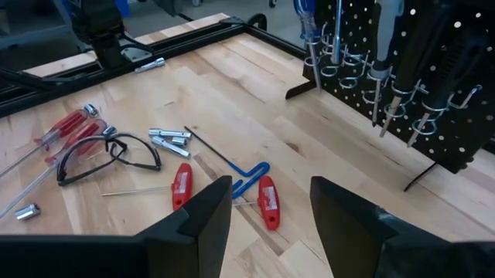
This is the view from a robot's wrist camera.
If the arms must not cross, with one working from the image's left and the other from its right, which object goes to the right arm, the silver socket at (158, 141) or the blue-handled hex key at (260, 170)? The blue-handled hex key
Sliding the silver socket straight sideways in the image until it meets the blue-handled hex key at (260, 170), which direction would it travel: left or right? Right
